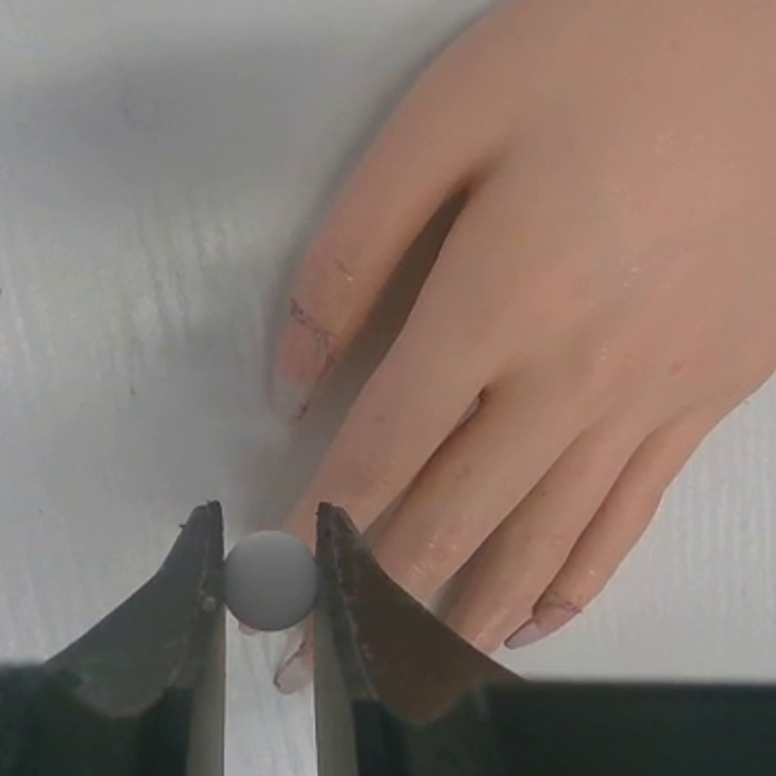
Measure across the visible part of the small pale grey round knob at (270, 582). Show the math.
True size ≈ 1.6 cm
Endpoints: (270, 532), (270, 631)
Apparent size = 631 − 532 = 99 px
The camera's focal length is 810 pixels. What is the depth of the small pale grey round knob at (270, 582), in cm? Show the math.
Distance from the camera = focal length × true size ÷ apparent size = 810 × 1.6 ÷ 99 = 13.1 cm
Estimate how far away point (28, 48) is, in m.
0.164
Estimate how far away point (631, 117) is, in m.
0.132
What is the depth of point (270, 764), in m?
0.199
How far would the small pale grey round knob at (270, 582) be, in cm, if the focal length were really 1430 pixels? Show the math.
Distance from the camera = focal length × true size ÷ apparent size = 1430 × 1.6 ÷ 99 = 23.1 cm
